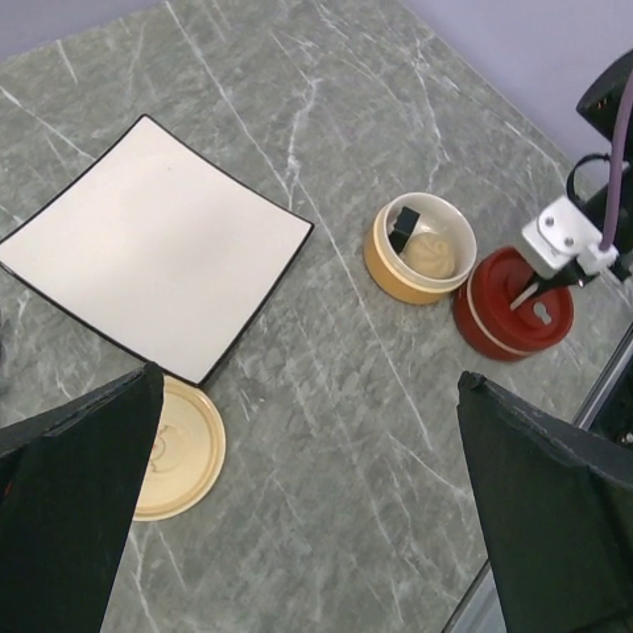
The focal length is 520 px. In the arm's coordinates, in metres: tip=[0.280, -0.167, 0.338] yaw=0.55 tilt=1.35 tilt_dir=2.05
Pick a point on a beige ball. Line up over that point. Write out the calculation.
Beige ball: at (429, 253)
Where the gripper would land: (211, 505)
Offset right in the image ≈ 0.193 m
Offset up in the image ≈ 0.255 m
Image right, in the arm's axes = (cos(yaw), sin(yaw)) = (cos(0.55), sin(0.55)) = (0.853, 0.523)
Image up, in the arm's axes = (-sin(yaw), cos(yaw)) = (-0.523, 0.853)
Move = offset right × image right + offset up × image up = 0.193 × (0.853, 0.523) + 0.255 × (-0.523, 0.853) = (0.031, 0.318) m
New position = tip + move = (0.280, -0.167) + (0.031, 0.318) = (0.311, 0.151) m
Length of the move = √(0.031² + 0.318²) = 0.320 m
Already lined up (within 0.02 m)? 0.320 ≥ 0.02, so no
